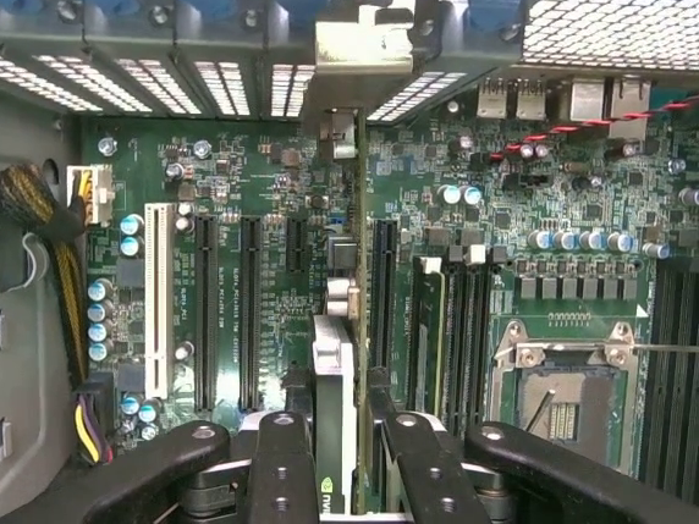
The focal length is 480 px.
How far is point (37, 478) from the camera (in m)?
0.191
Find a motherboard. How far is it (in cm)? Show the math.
Pixel: (516, 248)
Endpoints: (89, 263), (655, 290)
Size in pixels = √((655 - 89)² + (290 - 263)²) = 567 px
Actual size ≈ 27.7 cm
Depth = focal length × actual size / size in pixels = 480 × 27.7 / 567 = 23.4 cm
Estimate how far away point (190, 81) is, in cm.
14.7
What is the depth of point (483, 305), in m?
0.232
